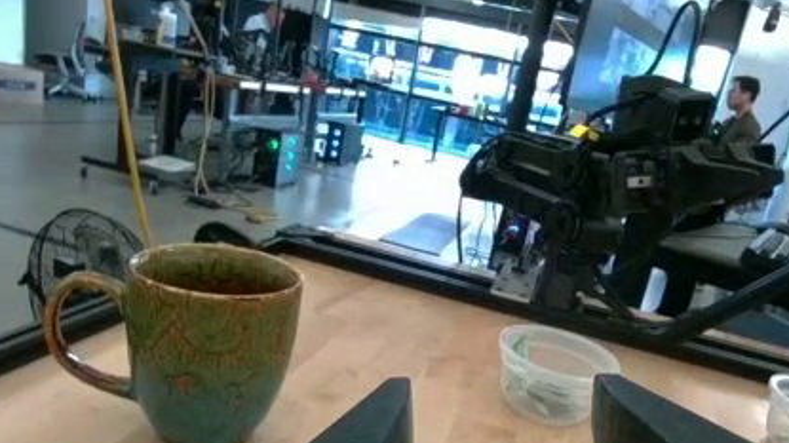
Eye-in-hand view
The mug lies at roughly 341 millimetres from the camera.
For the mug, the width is 146 millimetres.
